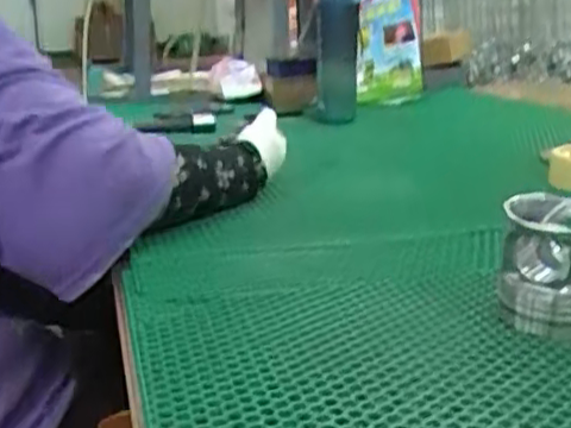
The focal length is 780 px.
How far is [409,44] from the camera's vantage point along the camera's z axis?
1747 millimetres

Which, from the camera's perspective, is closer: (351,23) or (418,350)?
(418,350)

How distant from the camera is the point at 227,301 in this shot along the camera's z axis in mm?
667

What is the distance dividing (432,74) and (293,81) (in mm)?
376

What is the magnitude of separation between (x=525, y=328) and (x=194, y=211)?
377 millimetres

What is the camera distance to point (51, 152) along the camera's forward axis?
703 mm

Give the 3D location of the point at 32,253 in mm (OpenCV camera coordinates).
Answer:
(-281, 44, 872)

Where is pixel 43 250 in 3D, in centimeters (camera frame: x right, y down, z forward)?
(-26.7, 4.0, 86.4)

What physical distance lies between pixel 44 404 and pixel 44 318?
11.2 centimetres

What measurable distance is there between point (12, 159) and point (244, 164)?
259 mm

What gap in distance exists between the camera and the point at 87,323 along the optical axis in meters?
0.824

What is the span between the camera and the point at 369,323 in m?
0.724

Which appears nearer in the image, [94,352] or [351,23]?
[94,352]

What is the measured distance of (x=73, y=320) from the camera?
32.34 inches

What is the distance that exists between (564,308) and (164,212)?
42.4 centimetres

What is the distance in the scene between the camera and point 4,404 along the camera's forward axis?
33.84 inches

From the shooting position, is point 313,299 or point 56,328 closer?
point 313,299

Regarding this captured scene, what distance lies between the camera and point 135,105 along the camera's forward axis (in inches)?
63.79

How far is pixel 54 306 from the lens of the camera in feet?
2.627

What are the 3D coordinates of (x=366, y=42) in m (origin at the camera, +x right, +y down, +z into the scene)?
(0.166, -0.350, 1.596)

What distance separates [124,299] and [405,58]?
45.02 inches

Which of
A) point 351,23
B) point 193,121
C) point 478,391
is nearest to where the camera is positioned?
point 478,391

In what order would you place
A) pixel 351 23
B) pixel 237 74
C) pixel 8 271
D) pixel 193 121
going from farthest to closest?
pixel 237 74, pixel 351 23, pixel 193 121, pixel 8 271
